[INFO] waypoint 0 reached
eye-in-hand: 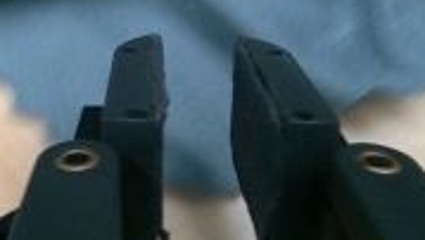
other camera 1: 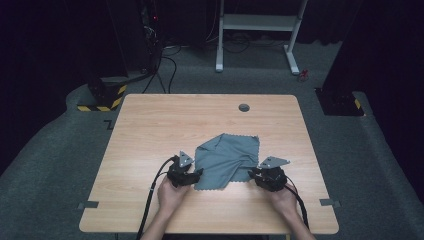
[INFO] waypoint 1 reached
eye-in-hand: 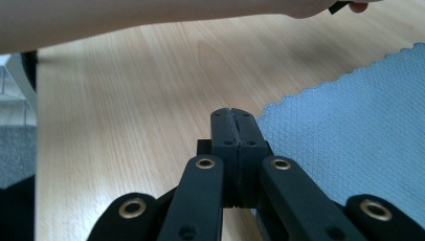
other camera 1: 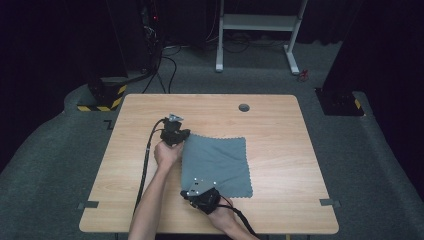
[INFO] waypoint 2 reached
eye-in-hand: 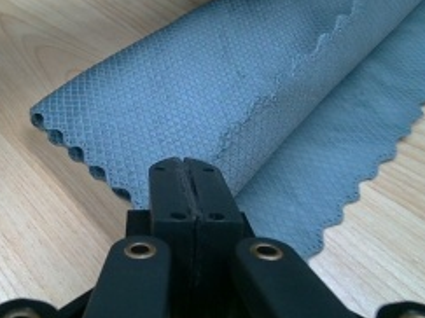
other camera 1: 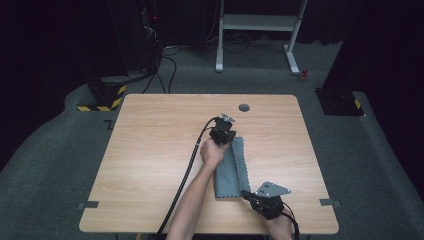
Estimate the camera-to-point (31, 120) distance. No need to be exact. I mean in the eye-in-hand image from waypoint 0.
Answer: 12 cm
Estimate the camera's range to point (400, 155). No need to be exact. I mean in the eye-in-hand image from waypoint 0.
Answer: 7 cm
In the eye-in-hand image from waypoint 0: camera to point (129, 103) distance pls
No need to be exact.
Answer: 8 cm
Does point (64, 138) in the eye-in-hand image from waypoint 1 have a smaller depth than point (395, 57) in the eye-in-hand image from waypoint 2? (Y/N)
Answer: Y
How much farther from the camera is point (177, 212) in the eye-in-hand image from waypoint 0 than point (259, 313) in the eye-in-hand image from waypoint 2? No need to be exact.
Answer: 6 cm
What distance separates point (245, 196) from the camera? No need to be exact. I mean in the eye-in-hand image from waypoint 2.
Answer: 14 cm
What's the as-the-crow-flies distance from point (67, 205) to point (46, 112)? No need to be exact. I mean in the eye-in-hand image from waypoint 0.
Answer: 6 cm
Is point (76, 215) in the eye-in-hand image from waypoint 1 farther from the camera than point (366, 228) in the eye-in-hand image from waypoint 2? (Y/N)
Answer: N
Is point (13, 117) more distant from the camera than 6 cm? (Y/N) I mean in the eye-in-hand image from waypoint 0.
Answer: Y
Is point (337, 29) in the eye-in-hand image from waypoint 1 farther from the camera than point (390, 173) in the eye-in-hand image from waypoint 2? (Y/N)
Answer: Y
